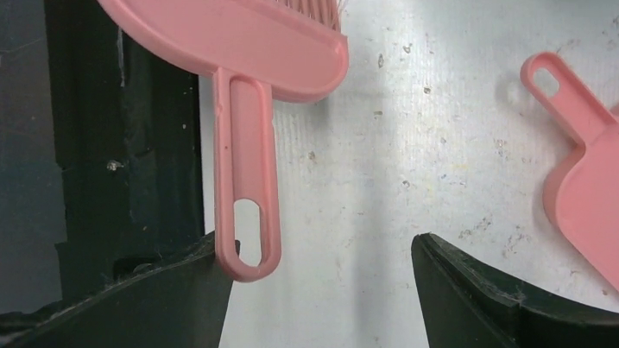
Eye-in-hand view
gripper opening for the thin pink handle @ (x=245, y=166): 22 millimetres
